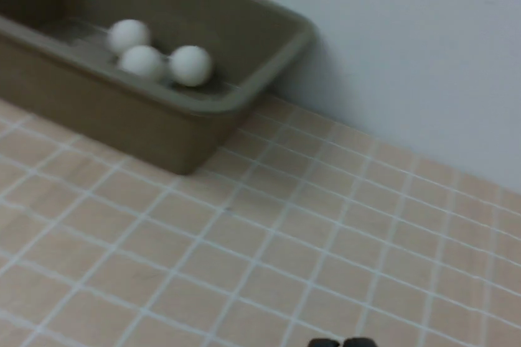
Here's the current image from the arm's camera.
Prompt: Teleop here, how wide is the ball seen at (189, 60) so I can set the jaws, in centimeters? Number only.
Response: 4.3

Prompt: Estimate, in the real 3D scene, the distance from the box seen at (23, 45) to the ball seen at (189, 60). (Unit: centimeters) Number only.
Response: 16.2

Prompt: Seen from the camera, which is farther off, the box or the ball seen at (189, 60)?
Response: ball

